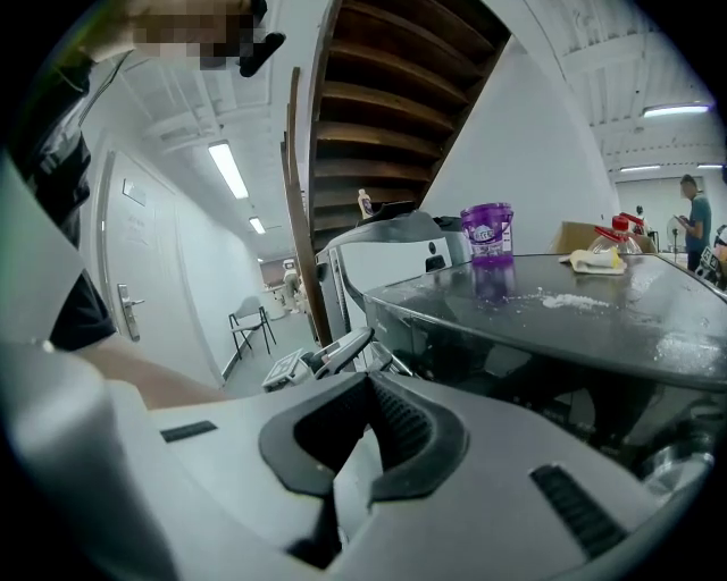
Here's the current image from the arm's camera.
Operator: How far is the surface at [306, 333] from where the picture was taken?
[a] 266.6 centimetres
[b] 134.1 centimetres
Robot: [a]
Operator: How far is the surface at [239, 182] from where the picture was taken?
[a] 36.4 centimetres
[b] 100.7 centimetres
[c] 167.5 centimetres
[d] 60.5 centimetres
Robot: [c]
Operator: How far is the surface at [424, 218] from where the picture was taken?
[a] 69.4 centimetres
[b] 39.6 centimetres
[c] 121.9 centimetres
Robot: [a]
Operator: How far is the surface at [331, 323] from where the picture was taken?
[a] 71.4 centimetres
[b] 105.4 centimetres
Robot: [b]
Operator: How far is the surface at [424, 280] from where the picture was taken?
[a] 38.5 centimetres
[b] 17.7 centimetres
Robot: [a]
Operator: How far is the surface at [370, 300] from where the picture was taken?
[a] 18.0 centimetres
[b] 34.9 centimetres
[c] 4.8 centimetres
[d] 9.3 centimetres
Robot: [b]
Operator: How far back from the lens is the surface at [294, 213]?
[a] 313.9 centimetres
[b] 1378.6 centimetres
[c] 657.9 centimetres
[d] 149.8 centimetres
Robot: [d]
